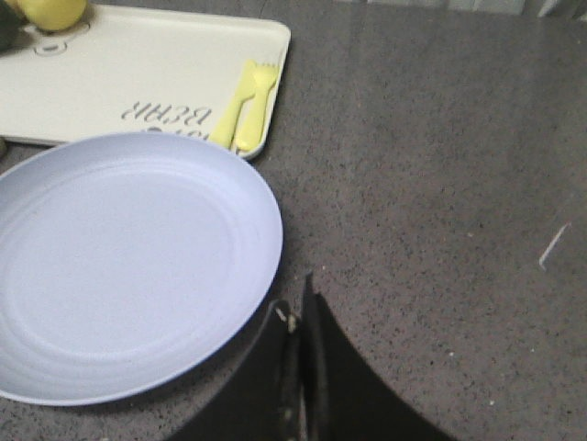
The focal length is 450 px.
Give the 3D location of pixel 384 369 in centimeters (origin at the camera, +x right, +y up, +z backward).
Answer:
(5.8, -9.9, -28.1)

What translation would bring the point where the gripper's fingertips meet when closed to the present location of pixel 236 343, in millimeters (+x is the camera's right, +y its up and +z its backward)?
(-38, -53, -174)

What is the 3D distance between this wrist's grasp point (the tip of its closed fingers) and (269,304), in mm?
196

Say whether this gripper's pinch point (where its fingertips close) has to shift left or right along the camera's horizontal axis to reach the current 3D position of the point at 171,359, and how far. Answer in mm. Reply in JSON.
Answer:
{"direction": "left", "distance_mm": 76}

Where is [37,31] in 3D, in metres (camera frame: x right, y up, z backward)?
(-0.301, 0.211, -0.541)

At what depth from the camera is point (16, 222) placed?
34.3cm

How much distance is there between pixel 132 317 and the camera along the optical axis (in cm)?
29.9

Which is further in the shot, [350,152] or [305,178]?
[350,152]

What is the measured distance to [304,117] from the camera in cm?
45.2

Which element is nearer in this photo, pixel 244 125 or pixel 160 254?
pixel 160 254

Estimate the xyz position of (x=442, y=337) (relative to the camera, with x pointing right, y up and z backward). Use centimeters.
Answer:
(9.9, -8.3, -29.7)

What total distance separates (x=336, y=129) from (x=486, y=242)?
173 millimetres

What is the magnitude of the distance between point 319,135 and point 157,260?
0.639 ft

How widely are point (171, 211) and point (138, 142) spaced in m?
0.07

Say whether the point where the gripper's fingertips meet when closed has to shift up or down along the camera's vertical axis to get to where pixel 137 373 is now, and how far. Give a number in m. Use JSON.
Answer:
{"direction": "down", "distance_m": 0.066}

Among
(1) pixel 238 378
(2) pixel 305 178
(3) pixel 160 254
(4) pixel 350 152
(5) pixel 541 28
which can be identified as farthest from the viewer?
(5) pixel 541 28

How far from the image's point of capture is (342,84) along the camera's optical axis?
49.5 centimetres

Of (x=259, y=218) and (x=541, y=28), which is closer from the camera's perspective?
(x=259, y=218)

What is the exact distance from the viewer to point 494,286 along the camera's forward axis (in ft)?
1.07

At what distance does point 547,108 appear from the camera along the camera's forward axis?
0.48 metres

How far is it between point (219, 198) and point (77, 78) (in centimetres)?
24.0

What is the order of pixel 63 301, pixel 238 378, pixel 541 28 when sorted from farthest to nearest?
pixel 541 28
pixel 63 301
pixel 238 378

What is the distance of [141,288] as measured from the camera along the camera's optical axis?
1.030ft

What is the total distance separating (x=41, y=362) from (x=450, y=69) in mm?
490

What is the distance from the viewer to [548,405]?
10.63 inches

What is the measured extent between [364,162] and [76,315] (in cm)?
26.1

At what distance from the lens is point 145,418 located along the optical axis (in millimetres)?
258
